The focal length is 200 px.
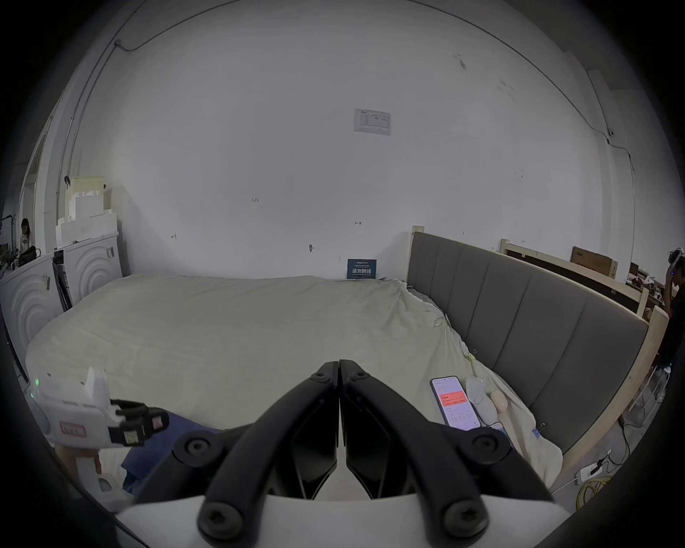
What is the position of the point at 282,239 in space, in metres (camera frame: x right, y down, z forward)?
(-0.358, -0.203, 1.141)

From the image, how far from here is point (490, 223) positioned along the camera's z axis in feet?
3.947

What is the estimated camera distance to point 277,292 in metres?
0.935

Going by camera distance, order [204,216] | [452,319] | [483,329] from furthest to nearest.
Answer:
[204,216], [452,319], [483,329]

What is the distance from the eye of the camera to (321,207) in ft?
3.635

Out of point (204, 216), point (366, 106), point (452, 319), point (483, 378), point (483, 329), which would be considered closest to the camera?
point (483, 378)

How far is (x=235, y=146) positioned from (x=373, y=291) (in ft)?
3.805

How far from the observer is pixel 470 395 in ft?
1.149

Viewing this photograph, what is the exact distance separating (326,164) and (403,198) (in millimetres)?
490

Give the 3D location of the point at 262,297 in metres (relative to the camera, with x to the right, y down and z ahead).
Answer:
(-0.368, 0.102, 0.871)

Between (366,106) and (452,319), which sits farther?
(366,106)

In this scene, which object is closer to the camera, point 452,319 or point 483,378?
point 483,378

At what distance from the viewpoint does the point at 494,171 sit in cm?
108.4

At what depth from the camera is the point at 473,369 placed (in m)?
0.429

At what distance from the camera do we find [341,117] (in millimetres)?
953

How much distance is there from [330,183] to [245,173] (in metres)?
0.508

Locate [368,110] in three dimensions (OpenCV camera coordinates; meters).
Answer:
(0.150, -0.979, 0.946)

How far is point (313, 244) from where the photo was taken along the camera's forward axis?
45.89 inches

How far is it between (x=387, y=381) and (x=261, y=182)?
114.1cm

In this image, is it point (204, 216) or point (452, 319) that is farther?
point (204, 216)

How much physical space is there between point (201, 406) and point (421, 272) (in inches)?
39.14

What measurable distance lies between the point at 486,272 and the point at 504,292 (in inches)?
3.70

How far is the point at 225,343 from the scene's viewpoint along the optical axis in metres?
0.523
